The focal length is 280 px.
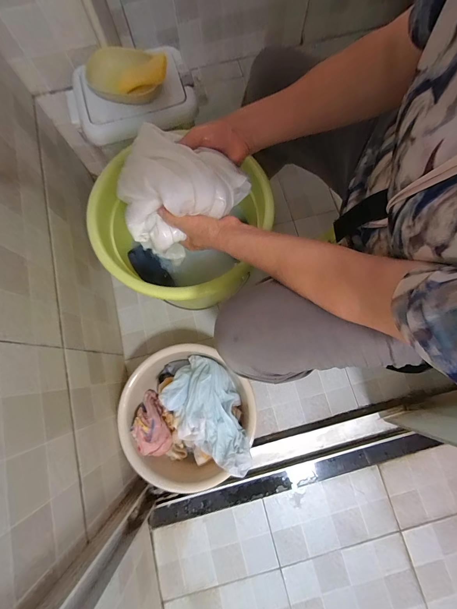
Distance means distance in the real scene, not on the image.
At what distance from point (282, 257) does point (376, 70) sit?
0.242 metres

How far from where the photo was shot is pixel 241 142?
410mm

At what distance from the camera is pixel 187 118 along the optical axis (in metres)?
0.583

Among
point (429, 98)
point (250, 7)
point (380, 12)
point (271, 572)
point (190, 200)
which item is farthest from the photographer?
point (380, 12)

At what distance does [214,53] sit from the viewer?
0.968 m

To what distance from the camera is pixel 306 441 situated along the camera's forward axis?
70.5 cm

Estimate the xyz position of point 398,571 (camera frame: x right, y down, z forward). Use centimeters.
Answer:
(39.6, 62.3, 64.6)

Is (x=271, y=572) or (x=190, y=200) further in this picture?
(x=271, y=572)

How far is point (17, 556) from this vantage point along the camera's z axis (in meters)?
0.322

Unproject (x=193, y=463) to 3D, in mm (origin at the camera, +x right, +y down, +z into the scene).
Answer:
(-85, 391, 681)

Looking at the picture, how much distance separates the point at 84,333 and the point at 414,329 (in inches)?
23.08

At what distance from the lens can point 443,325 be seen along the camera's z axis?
7.92 inches

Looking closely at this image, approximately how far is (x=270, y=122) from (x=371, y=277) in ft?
0.877

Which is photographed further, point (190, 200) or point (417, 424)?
point (417, 424)

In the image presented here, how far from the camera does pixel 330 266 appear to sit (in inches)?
12.28

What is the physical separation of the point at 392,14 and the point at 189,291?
126.8cm

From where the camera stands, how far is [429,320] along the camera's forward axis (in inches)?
8.26

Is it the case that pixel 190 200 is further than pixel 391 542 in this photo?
No

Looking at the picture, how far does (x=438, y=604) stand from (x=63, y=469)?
0.880 meters

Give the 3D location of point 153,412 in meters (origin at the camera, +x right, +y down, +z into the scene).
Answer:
(-0.190, 0.272, 0.697)

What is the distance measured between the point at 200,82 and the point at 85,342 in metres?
1.007

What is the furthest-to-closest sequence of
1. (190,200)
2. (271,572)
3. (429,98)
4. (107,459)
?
(271,572)
(107,459)
(190,200)
(429,98)

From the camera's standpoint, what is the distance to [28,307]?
1.454 ft
